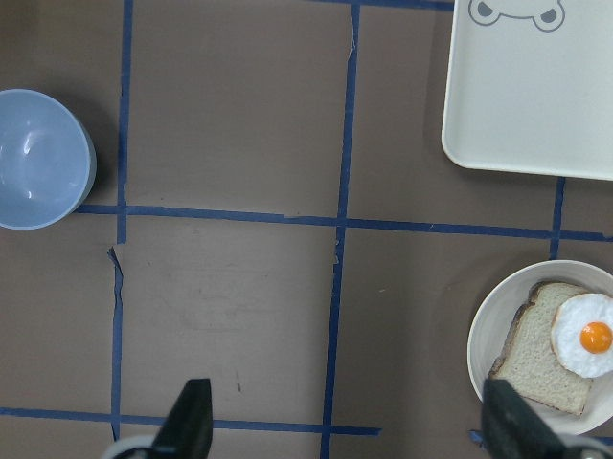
1. Does the bread at <529, 363> lie on the left-hand or right-hand side of the gripper?
Right
2. Moving forward 20 cm along where it's aimed, does the hand stay short of the bread at <529, 363>? True or false?
True
